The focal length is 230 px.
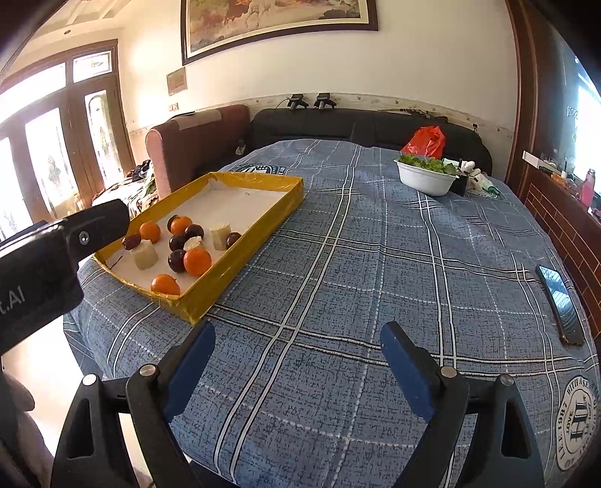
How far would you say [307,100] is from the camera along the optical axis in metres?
1.544

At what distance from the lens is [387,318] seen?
0.210 meters

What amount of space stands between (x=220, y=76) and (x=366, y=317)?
2.401 metres

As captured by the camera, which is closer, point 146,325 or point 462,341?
point 462,341

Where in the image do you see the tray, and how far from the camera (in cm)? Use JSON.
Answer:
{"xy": [289, 195], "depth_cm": 35.5}

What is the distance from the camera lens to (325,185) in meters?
0.451

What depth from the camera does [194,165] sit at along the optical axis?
4.576ft

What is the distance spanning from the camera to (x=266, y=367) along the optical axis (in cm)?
17.6

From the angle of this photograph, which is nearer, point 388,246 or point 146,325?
point 146,325

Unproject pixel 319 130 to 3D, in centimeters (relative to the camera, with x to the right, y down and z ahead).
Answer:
(16.3, -92.1, 146.1)

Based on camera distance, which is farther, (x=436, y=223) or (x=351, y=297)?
(x=436, y=223)

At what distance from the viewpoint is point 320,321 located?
0.713ft

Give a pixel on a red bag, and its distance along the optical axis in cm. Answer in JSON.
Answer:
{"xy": [426, 141], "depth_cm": 93.6}

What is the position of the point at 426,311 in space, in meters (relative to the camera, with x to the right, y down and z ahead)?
(0.137, 0.056, 0.213)

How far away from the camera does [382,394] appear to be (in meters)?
0.150

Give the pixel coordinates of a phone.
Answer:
(560, 304)

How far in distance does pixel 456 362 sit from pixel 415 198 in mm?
323

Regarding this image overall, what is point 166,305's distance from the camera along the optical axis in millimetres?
199

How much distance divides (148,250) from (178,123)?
4.387ft

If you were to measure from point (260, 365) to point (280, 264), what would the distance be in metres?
0.135
